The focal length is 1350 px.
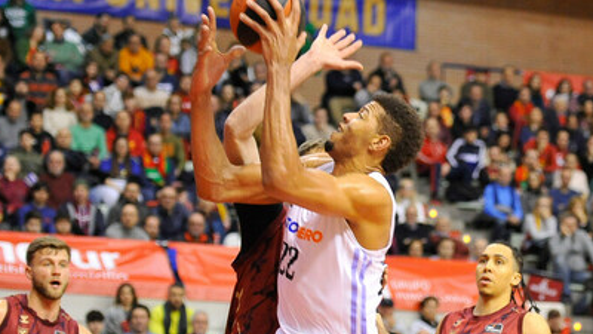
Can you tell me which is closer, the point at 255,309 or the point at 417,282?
the point at 255,309

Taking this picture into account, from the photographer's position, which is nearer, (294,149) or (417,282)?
(294,149)

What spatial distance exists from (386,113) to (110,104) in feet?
42.1

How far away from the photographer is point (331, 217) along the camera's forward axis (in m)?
5.52

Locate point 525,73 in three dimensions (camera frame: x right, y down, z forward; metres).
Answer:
(3.81, -1.55, 22.48)

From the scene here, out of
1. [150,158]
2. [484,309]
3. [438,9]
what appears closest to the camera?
[484,309]

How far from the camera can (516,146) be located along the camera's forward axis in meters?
20.3

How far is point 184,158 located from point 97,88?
5.73ft

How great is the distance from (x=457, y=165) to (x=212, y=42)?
1389cm

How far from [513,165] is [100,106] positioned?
19.6 ft

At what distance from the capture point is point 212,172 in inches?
215

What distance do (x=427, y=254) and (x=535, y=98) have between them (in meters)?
4.86

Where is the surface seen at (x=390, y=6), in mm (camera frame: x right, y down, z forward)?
(1663, -2828, 23908)

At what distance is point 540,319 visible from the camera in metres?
7.56

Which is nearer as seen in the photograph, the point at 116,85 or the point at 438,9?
the point at 116,85

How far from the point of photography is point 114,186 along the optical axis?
16.6m

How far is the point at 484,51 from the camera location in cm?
2461

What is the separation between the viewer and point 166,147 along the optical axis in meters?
17.4

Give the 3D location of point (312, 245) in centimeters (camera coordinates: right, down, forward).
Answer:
(6, 32, 551)

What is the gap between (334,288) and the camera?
18.0 feet

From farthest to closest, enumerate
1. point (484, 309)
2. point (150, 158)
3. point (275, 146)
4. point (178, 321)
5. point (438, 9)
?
point (438, 9), point (150, 158), point (178, 321), point (484, 309), point (275, 146)

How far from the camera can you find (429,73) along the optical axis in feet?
70.9

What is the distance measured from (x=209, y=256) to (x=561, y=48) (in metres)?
11.7
